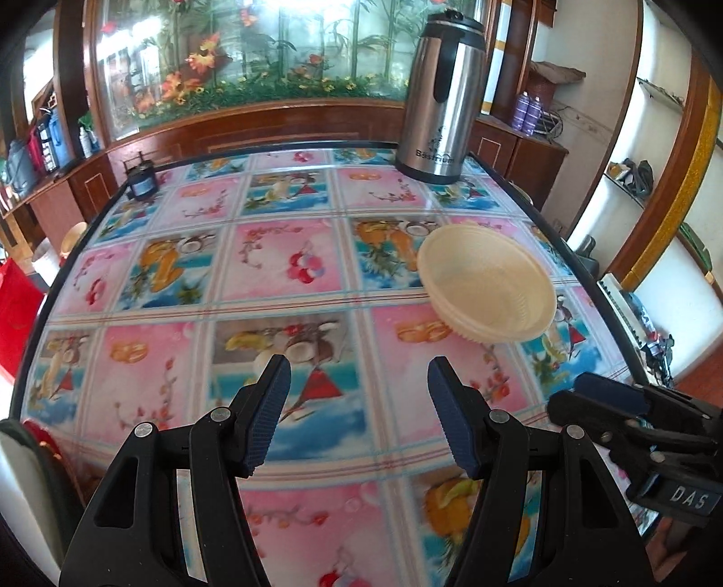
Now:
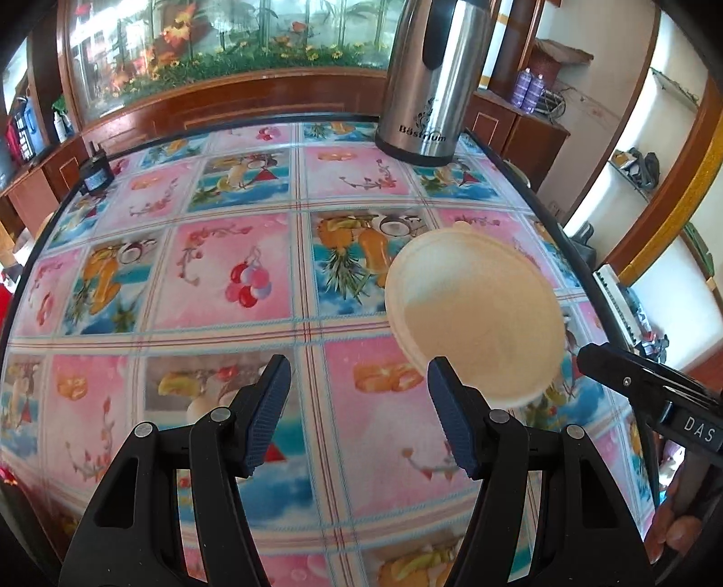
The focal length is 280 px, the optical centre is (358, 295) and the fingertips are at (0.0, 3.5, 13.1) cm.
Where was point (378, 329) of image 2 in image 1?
[411, 298]
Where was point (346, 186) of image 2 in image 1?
[375, 199]
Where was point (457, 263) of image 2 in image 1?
[469, 252]
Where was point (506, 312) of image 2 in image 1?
[510, 290]
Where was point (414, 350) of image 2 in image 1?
[443, 310]
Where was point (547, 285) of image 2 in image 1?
[543, 272]
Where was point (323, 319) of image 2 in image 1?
[368, 291]
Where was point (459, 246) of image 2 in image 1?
[469, 240]
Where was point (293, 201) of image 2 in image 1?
[333, 209]
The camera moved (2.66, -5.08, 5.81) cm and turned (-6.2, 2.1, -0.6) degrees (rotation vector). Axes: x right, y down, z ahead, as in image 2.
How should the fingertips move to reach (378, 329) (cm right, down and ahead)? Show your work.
In image 1: (411, 298)
Lens distortion: small
With the camera's turn undone = (411, 298) rotated by (6.2, -2.1, 0.6) degrees = (401, 268)
Parallax in y = 268 - 329 = -61 px
Pixels from centre = 268 - 295 = -27 px
Depth = (focal length × move down - pixels from centre × move ahead) / parallax = (280 × (-5.08) - (-27) × 5.81) / (-61) = (-1422.4 - (-156.87)) / (-61) = -1265.53 / (-61) = 20.7 cm
Right of the camera = (x - centre x) × depth / focal length = (378 - 358) × 20.7 / 280 = 1.5 cm
Down from the camera = (y - centre y) × depth / focal length = (329 - 295) × 20.7 / 280 = 2.5 cm
From the fingertips = (right, down, depth) - fingertips = (1.5, 2.5, 20.7) - (0.0, 3.5, 13.1) = (1.5, -1.0, 7.6) cm
Between the fingers? no
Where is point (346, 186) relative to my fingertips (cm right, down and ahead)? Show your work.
In image 1: (375, 199)
Lens distortion: small
With the camera's turn undone = (375, 199) rotated by (6.2, -2.1, 0.6) degrees = (366, 164)
Parallax in y = 164 - 186 = -22 px
Pixels from centre = 164 - 295 = -131 px
Depth = (focal length × move down - pixels from centre × move ahead) / parallax = (280 × (-5.08) - (-131) × 5.81) / (-22) = (-1422.4 - (-761.11)) / (-22) = -661.29 / (-22) = 30.1 cm
Right of the camera ≈ -1.3 cm
Down from the camera ≈ -12.4 cm
From the fingertips = (right, down, depth) - fingertips = (-1.3, -12.4, 30.1) - (0.0, 3.5, 13.1) = (-1.3, -15.9, 17.0) cm
Between the fingers? no
